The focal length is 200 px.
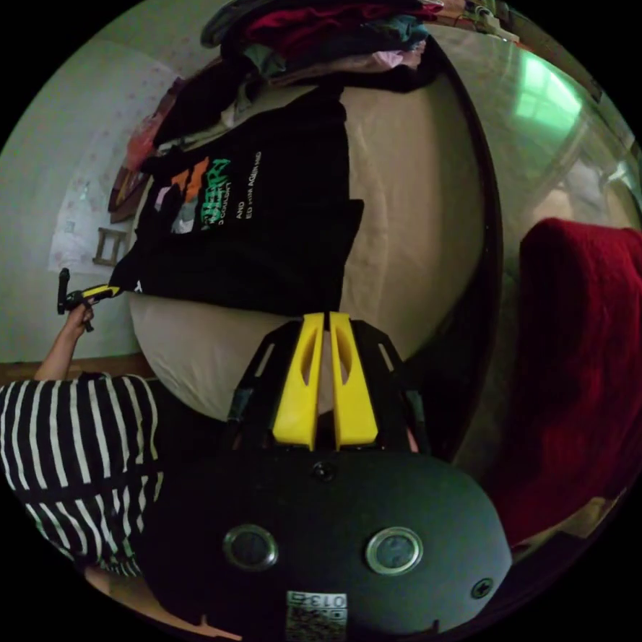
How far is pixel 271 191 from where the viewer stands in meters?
0.283

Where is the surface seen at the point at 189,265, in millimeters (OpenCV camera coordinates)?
(-275, -115, 364)

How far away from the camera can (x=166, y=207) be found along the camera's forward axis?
0.432m

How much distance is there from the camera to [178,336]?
392 mm

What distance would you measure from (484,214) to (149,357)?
31.88 inches

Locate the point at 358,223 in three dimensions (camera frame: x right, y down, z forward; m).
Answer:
(0.048, -0.124, 0.238)

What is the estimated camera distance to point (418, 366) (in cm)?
21.5

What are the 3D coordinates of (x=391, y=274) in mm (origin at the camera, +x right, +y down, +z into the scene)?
(82, -54, 227)

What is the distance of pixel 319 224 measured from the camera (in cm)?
25.4

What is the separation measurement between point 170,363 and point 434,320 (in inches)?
21.58

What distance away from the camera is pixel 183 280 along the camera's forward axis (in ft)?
1.220

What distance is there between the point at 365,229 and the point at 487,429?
0.845 feet

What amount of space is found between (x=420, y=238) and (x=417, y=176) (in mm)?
91

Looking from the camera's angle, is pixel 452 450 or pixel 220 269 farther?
pixel 220 269

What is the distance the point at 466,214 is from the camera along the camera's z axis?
0.613ft

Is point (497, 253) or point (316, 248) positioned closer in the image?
point (497, 253)

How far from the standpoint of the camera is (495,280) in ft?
0.476

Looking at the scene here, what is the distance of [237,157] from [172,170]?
0.323m

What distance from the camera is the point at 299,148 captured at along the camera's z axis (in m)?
0.263

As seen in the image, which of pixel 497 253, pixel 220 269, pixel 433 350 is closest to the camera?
pixel 497 253

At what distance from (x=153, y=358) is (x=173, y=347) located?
158mm

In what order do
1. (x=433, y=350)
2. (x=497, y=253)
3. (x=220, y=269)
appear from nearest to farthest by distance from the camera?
1. (x=497, y=253)
2. (x=433, y=350)
3. (x=220, y=269)

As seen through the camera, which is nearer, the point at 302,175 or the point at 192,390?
the point at 302,175
